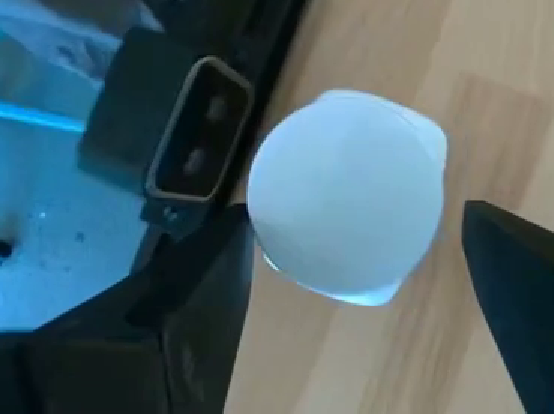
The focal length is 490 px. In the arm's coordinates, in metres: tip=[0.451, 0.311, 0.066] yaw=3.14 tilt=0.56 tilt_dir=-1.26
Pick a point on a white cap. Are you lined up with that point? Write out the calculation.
White cap: at (347, 192)
Spot straight below the gripper: (366, 222)
Offset right in the image ≈ -0.002 m
Offset up in the image ≈ 0.006 m
Image right, in the arm's axes = (cos(yaw), sin(yaw)) = (cos(3.14), sin(3.14)) = (-1.000, 0.002)
Image up, in the arm's axes = (-sin(yaw), cos(yaw)) = (-0.002, -1.000)
Move = offset right × image right + offset up × image up = -0.002 × (-1.000, 0.002) + 0.006 × (-0.002, -1.000) = (0.002, -0.006) m
Goal = tip + move = (0.451, 0.311) + (0.002, -0.006) = (0.453, 0.305) m
Distance to move = √(0.002² + (-0.006)²) = 0.006 m
Lined up (within 0.02 m)? 0.006 < 0.02, so yes
